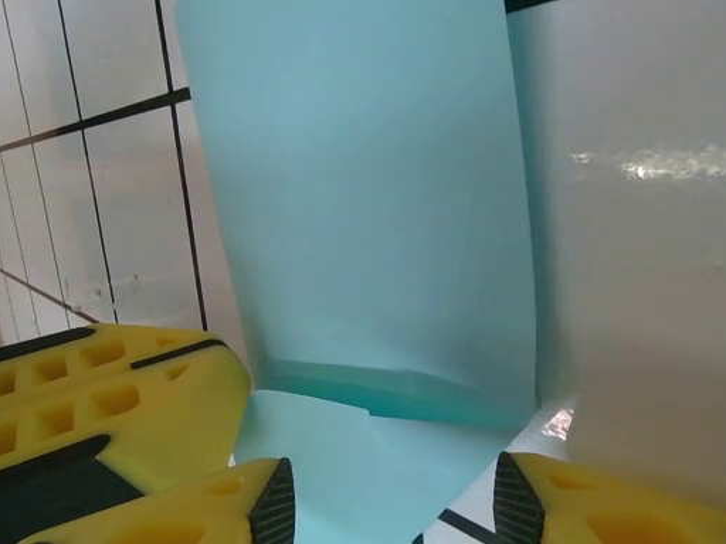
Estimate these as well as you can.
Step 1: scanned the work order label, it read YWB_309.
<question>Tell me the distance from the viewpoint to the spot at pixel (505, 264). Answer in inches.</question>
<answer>About 3.8 in.</answer>
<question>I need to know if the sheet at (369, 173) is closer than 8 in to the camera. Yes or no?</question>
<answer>yes</answer>
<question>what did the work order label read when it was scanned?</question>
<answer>YWB_309</answer>
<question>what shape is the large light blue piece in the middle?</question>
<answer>It's roughly rectangular.</answer>
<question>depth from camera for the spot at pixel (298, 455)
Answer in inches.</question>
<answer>About 6.3 in.</answer>
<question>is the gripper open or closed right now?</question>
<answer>open</answer>
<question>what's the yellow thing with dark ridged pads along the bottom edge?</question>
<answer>the gripper's fingers</answer>
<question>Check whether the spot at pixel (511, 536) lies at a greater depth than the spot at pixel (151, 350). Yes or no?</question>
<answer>no</answer>
